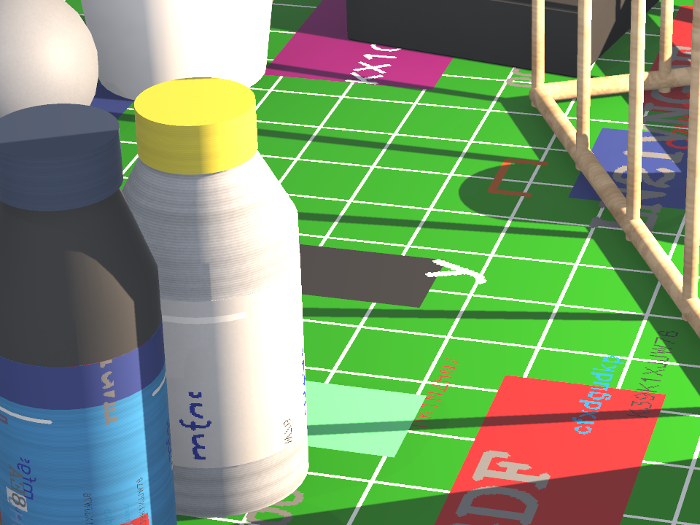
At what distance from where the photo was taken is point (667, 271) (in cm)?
73.6

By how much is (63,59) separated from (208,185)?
0.730 ft

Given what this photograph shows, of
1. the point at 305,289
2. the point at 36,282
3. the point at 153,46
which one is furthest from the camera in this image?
the point at 153,46

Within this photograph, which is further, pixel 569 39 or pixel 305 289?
pixel 569 39

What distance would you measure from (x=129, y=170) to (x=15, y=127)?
26.6cm

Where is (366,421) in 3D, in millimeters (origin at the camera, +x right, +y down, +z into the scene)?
(4, 44, 679)

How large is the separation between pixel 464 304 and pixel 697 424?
94mm

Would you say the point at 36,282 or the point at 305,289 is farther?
the point at 305,289

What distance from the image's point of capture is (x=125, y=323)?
1.854 feet

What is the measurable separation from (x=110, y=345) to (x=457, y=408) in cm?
14.7

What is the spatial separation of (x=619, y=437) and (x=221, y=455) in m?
0.11

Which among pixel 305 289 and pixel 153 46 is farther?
pixel 153 46

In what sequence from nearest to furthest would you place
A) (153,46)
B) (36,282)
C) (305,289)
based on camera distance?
(36,282) → (305,289) → (153,46)

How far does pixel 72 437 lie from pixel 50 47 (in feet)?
0.87

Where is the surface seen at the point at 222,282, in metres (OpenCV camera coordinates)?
(-0.031, 0.005, 0.608)

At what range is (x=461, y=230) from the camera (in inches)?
30.76

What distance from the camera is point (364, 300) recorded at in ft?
2.43

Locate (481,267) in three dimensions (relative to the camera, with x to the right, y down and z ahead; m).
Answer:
(0.040, 0.002, 0.758)

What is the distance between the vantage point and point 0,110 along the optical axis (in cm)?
81.2

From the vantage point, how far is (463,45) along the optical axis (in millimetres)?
901

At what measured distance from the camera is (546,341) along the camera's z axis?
28.19 inches

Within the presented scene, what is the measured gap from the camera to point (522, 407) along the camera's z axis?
0.68 meters

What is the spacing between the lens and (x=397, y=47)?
915mm
